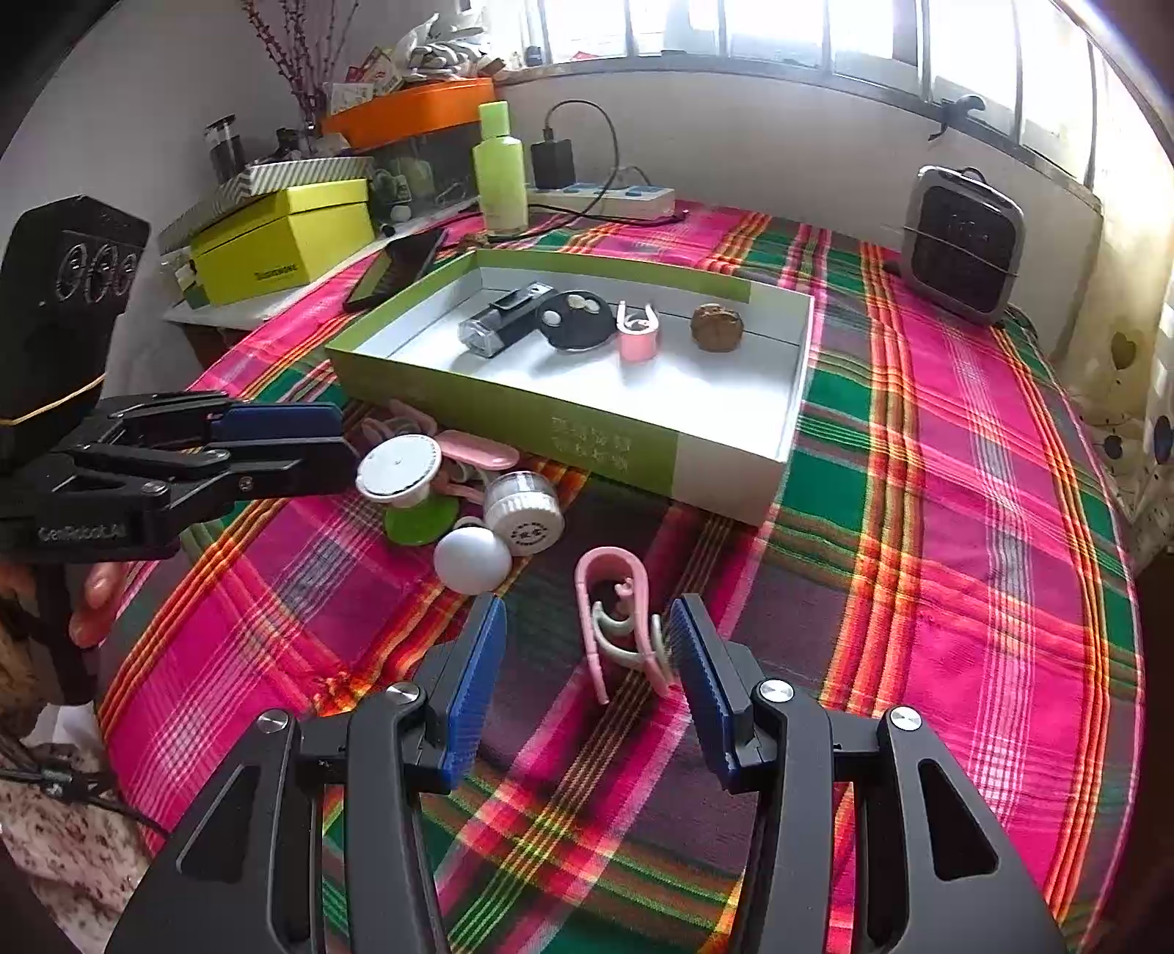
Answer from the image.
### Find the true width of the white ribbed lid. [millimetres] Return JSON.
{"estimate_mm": 23}

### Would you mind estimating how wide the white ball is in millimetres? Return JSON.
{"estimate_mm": 24}

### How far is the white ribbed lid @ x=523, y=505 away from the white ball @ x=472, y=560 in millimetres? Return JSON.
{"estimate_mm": 24}

